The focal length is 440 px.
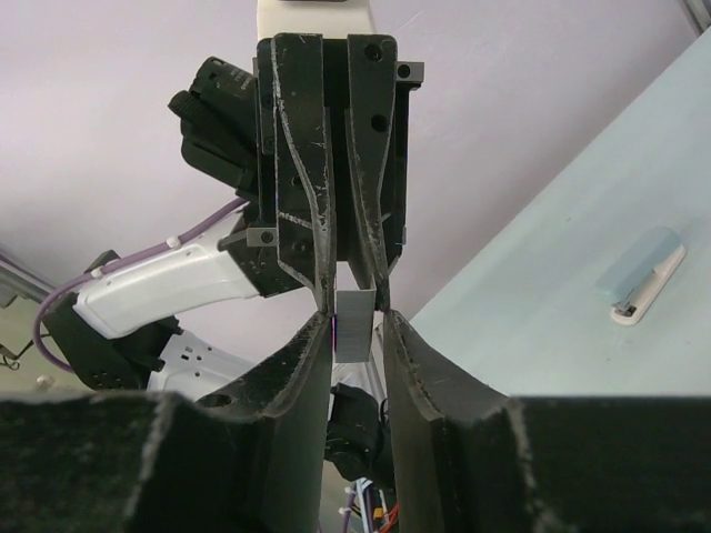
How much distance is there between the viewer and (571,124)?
719mm

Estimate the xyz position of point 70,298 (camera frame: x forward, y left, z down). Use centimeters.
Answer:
(38.0, 25.6, 2.5)

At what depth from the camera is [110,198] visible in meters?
0.668

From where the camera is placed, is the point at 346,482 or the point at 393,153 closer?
the point at 393,153

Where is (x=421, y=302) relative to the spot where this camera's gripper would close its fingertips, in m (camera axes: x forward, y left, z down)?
(0.675, -0.116, 0.046)

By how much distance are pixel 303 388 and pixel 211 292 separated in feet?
0.987

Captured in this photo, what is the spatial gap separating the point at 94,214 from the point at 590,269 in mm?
716

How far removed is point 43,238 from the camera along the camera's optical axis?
0.683m

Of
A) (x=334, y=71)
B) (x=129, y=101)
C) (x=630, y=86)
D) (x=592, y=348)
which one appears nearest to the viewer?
(x=334, y=71)

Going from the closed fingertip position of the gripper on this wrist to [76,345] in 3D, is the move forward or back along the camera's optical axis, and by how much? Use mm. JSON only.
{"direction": "forward", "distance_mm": 240}

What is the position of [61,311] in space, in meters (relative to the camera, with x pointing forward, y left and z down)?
(0.376, 0.262, 0.037)

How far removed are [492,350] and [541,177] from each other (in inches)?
13.86

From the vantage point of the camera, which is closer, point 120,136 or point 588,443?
point 588,443

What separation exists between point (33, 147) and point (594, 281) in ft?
2.566

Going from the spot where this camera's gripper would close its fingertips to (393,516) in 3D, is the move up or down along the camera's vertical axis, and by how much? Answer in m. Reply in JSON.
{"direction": "down", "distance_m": 0.272}

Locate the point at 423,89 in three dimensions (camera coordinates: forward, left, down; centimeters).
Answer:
(66.5, -9.7, -27.7)

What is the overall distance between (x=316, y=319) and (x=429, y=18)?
0.634m

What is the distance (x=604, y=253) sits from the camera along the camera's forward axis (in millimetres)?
515

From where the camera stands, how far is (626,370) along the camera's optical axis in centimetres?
41.5

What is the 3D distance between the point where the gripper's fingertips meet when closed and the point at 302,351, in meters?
0.048

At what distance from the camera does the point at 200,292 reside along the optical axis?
363mm

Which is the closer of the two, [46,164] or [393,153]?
[393,153]

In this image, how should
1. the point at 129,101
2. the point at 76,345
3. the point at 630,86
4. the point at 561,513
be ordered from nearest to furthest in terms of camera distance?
the point at 561,513
the point at 76,345
the point at 129,101
the point at 630,86

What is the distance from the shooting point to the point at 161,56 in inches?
23.58

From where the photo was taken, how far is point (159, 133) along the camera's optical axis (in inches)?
25.15

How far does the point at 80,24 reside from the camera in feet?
1.873

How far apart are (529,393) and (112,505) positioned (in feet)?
1.689
